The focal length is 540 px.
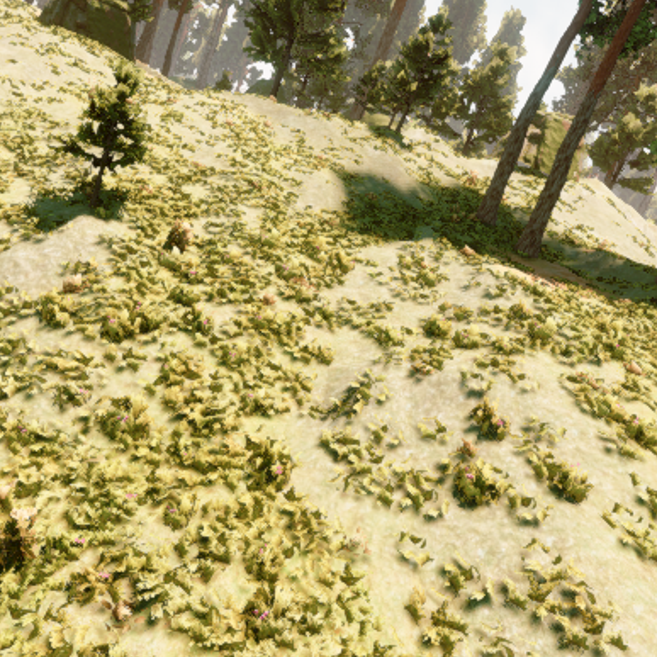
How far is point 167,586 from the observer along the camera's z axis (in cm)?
722

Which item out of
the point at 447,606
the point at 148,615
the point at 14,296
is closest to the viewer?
the point at 148,615

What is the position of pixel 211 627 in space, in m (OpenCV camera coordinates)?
(-1.38, 3.56, 7.00)

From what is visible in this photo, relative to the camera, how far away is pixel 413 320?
43.0 feet

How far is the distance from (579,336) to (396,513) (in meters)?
6.20

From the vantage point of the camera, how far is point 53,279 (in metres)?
12.4

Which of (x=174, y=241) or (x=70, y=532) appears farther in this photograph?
(x=174, y=241)

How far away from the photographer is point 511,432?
966cm

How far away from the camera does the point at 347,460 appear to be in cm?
939

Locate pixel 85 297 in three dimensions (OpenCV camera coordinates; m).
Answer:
(-5.04, -0.70, 11.71)

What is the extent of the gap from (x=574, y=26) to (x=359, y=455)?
18539mm

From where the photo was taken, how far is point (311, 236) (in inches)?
626

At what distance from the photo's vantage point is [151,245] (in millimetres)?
13787

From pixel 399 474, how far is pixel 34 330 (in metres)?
7.61

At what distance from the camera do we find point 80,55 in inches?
914

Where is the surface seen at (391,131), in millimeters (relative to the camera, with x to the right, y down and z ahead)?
(3165, -9832, 26029)

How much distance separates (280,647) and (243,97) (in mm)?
23961

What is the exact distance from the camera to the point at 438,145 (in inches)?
1180

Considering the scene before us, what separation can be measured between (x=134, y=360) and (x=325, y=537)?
16.2 feet

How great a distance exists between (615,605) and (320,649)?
391cm

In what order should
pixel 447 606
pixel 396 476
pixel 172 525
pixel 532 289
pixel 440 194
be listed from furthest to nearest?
1. pixel 440 194
2. pixel 532 289
3. pixel 396 476
4. pixel 172 525
5. pixel 447 606

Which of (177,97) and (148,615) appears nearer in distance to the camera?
(148,615)

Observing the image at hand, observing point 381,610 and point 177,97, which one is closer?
point 381,610
